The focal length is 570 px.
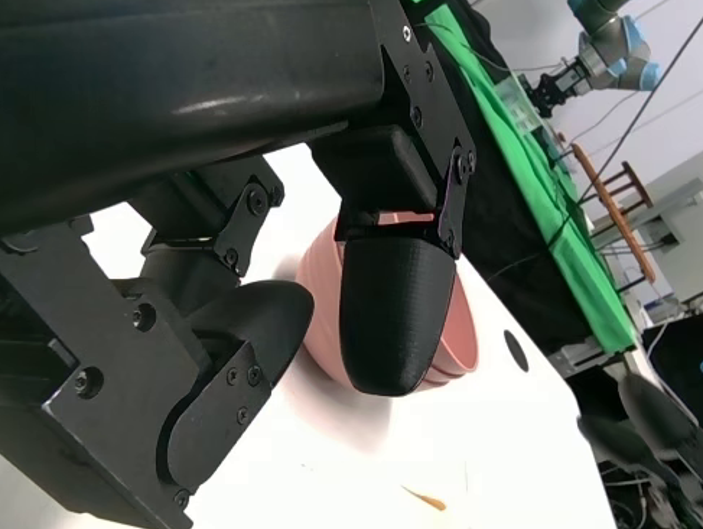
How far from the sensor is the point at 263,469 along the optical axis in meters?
0.26

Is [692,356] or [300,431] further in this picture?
[692,356]

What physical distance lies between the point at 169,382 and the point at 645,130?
245.4 centimetres

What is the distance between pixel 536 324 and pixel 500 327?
1.561 ft

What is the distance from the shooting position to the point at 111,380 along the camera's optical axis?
0.08 meters

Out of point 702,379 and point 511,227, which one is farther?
point 702,379

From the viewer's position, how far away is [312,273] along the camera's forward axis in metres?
0.31

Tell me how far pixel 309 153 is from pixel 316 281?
22.4 centimetres

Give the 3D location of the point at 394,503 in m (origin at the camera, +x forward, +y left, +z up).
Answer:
(0.331, -0.025, -0.138)

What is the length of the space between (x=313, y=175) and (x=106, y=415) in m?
0.41

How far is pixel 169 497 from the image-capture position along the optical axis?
95 mm

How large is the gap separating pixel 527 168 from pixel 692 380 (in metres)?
0.92

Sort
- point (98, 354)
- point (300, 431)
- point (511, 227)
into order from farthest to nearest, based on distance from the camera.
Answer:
1. point (511, 227)
2. point (300, 431)
3. point (98, 354)

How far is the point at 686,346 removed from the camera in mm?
1578

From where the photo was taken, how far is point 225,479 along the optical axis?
24.1 cm

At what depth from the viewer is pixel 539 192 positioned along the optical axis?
3.368 ft

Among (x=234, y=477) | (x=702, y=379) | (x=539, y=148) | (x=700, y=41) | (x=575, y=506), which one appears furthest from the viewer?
(x=700, y=41)

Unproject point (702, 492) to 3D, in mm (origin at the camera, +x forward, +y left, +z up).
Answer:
(222, -142, -92)

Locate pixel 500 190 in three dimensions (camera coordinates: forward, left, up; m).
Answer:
(1.029, -0.272, 0.136)

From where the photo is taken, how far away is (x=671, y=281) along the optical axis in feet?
5.03

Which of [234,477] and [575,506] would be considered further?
[575,506]

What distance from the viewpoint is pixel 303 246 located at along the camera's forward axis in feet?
1.32

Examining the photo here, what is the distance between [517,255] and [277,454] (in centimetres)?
88.9
